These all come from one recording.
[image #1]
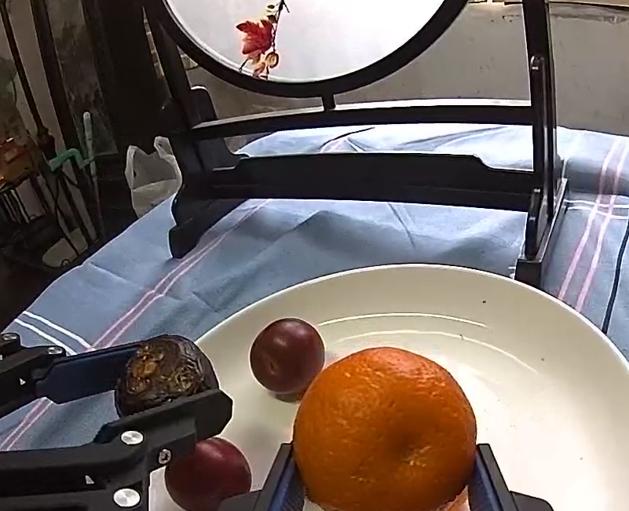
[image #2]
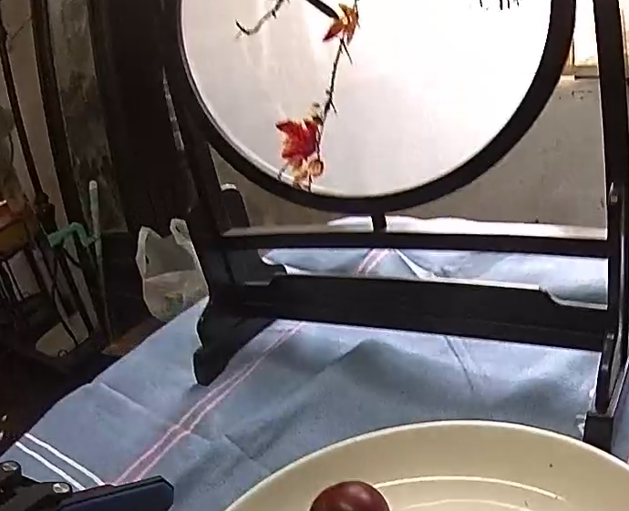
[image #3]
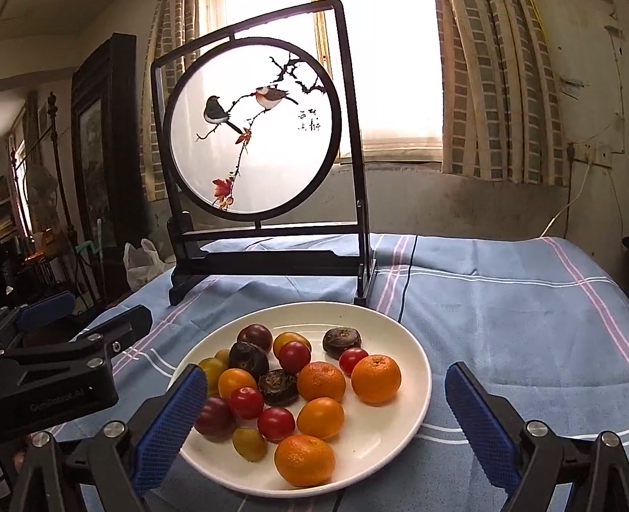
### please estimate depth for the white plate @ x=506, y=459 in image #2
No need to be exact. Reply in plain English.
The estimated depth of the white plate @ x=506, y=459 in image #2 from the camera is 27cm.

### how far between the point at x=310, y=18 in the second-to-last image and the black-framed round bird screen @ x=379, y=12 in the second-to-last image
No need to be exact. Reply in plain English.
The Euclidean distance from the point at x=310, y=18 in the second-to-last image to the black-framed round bird screen @ x=379, y=12 in the second-to-last image measures 5cm.

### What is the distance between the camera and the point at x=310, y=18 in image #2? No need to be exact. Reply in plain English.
Relative to the camera, the point at x=310, y=18 in image #2 sits at a depth of 37cm.

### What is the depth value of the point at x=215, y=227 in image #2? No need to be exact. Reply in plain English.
Looking through the camera, the point at x=215, y=227 in image #2 is about 50cm away.

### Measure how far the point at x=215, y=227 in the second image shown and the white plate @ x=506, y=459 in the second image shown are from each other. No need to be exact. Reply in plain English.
As the crow flies, the point at x=215, y=227 in the second image shown to the white plate @ x=506, y=459 in the second image shown is 33cm.

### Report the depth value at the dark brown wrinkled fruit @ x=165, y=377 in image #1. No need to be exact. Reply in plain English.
Measured from the camera, the dark brown wrinkled fruit @ x=165, y=377 in image #1 is 17cm away.

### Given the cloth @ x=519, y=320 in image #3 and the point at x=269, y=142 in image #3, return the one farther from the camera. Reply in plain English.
Of the pair the cloth @ x=519, y=320 in image #3 and the point at x=269, y=142 in image #3, the one farther out is the point at x=269, y=142 in image #3.

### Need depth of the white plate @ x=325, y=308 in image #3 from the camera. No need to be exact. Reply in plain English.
The white plate @ x=325, y=308 in image #3 is at a depth of 38cm.

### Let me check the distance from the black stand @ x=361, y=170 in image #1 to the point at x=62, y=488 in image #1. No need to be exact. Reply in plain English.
Between the black stand @ x=361, y=170 in image #1 and the point at x=62, y=488 in image #1, the distance is 34cm.

